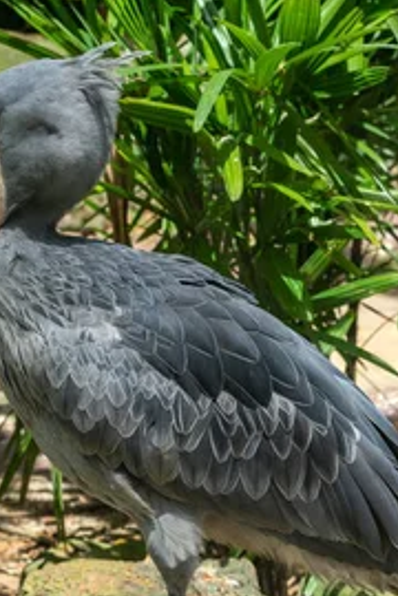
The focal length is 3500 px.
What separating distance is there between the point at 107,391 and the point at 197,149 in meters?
2.49

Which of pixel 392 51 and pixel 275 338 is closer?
pixel 275 338

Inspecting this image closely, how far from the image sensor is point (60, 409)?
5798mm

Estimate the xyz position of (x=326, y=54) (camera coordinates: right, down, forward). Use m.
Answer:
(0.28, -0.54, 7.70)

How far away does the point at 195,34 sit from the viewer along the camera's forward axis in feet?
26.5

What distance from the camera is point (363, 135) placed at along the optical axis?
8.62 meters

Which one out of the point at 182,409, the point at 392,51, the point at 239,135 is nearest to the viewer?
the point at 182,409

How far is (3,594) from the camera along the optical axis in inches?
377

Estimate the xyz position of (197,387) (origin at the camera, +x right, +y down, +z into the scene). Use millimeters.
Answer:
(-2, 152, 5933)

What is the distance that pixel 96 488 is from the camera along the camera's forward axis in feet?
19.7

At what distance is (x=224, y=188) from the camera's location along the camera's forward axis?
8.05 m

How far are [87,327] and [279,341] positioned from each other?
46cm

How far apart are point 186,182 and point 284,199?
284 millimetres

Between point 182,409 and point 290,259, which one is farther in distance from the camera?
point 290,259

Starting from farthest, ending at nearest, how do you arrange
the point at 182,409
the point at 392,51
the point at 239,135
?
the point at 392,51 > the point at 239,135 > the point at 182,409

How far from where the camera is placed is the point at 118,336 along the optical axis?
19.1 ft

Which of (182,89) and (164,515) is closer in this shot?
(164,515)

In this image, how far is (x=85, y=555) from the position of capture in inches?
351

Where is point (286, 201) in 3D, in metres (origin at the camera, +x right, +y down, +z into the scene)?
(0.20, -0.22, 7.99)

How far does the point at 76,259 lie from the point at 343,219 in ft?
7.58

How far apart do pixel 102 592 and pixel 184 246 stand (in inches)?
36.8

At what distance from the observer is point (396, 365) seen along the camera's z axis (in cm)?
1329

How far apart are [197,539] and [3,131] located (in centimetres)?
77
